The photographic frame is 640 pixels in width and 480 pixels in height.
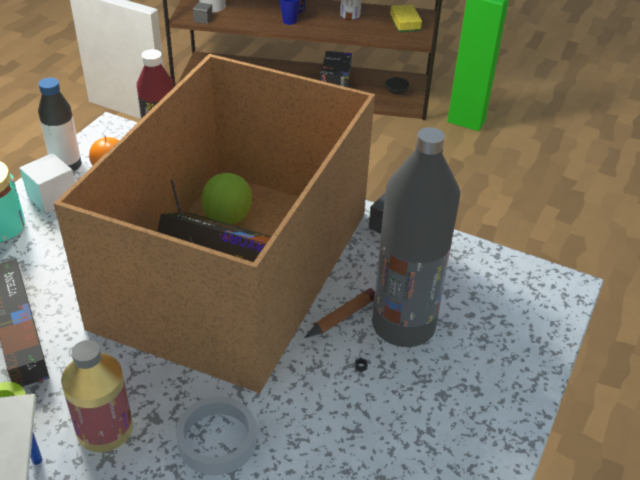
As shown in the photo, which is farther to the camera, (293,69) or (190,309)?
(293,69)

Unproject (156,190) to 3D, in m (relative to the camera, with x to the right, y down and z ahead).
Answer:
(-0.232, -0.070, 1.175)

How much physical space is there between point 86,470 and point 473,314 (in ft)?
1.788

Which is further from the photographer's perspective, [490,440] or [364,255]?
[364,255]

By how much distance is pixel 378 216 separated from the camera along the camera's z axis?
1.248m

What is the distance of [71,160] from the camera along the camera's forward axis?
1.345m

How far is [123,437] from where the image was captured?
0.972 m

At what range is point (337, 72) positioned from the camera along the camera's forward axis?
280.2 cm

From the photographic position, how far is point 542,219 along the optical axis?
7.814 ft

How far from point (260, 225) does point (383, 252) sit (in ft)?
0.990

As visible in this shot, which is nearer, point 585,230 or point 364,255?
point 364,255

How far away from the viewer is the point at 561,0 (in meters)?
3.429

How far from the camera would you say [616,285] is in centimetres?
219.0

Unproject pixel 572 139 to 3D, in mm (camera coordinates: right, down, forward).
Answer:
(819, -326, 2685)

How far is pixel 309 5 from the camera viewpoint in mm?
2763

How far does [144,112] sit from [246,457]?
0.640 metres

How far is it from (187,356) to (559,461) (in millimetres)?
1056
